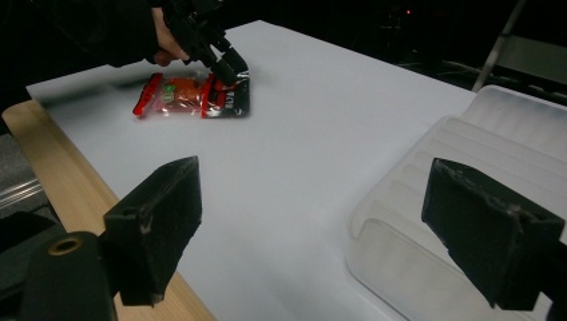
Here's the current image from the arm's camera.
Operator: Of the point at [313, 54] and the point at [480, 236], which one is farther from the camera?
Robot: When the point at [480, 236] and the point at [313, 54] are compared by camera distance, the farther is the point at [313, 54].
Operator: please estimate depth for the point at [456, 290]
Robot: The point at [456, 290] lies at roughly 15.5 cm from the camera.
Operator: Which is the more faraway one, the point at [201, 83] or the point at [178, 31]?
Robot: Depth comparison of the point at [201, 83] and the point at [178, 31]: the farther is the point at [201, 83].
Operator: How far is the point at [48, 161] from where the picture was taken?
Robot: From the lens, the point at [48, 161] is about 36.7 cm away.
